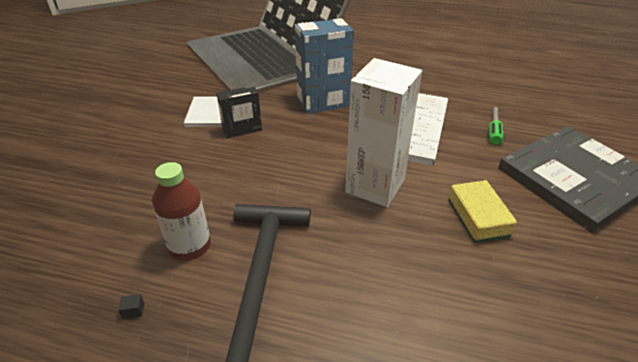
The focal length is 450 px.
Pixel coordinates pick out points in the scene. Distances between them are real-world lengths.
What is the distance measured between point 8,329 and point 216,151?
0.388 meters

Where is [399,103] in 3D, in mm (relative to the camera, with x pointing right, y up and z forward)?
(105, 101, 571)

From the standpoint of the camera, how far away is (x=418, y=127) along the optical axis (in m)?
0.835

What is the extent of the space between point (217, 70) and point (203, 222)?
1.692 ft

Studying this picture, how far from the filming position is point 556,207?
68.7 centimetres

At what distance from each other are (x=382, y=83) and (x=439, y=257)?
25.3cm

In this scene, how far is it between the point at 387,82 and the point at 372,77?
22 millimetres

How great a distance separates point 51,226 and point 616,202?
0.846m

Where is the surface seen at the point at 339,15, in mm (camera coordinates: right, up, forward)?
(46, 360, 963)

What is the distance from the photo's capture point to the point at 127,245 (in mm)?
639

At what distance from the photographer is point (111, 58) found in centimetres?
107.8

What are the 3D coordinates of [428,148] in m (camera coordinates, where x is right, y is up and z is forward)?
(0.196, 0.058, 0.784)

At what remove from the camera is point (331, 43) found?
2.671 feet

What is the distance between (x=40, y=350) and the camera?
52.2cm

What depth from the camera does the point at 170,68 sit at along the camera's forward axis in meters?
1.043

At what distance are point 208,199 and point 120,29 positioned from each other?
0.752 meters

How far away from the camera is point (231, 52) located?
1.080m

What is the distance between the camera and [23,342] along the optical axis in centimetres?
53.0
